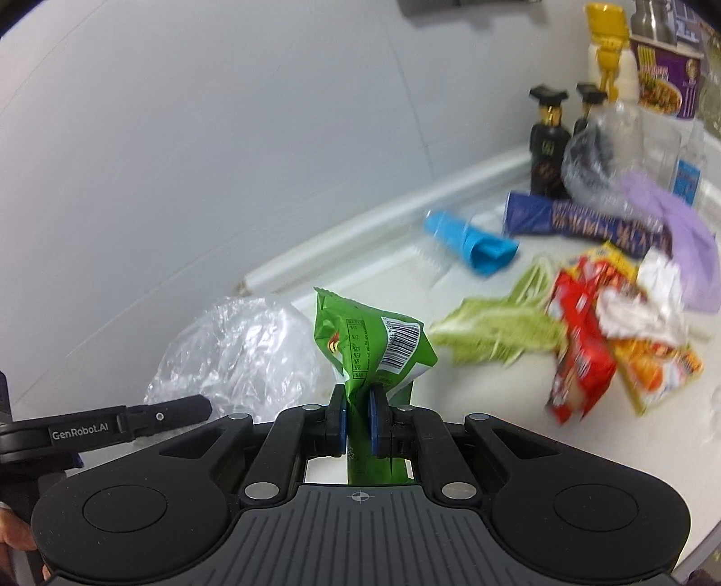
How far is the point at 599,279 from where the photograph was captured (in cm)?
23.9

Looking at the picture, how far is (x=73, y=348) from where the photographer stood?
34.0 centimetres

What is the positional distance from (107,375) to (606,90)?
73.9 centimetres

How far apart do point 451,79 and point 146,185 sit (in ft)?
1.037

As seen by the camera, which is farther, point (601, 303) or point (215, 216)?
point (215, 216)

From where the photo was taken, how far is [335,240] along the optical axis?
0.360 m

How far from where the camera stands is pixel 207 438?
7.7 cm

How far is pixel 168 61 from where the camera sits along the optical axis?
7.39 inches

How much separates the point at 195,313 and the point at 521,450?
390mm

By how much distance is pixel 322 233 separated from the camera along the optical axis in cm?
36.0

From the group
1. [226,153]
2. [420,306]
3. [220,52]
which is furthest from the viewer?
[420,306]

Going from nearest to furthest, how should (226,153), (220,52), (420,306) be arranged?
(220,52)
(226,153)
(420,306)

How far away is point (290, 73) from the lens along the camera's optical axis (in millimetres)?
234

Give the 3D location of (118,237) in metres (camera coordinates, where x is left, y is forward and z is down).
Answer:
(0.254, 0.279, -0.080)

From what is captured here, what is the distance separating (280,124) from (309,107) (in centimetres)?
3.0

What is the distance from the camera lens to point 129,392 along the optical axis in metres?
0.427

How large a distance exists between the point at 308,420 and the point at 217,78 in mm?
283

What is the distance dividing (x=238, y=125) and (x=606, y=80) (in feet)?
1.256

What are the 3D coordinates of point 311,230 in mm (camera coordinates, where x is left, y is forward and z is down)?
(55, 353, -90)

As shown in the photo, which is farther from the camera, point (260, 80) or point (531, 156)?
point (531, 156)

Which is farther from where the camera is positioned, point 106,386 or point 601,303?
point 106,386

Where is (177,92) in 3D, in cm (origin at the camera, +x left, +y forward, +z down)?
(15.9, 21.1, -19.0)

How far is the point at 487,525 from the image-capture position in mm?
47
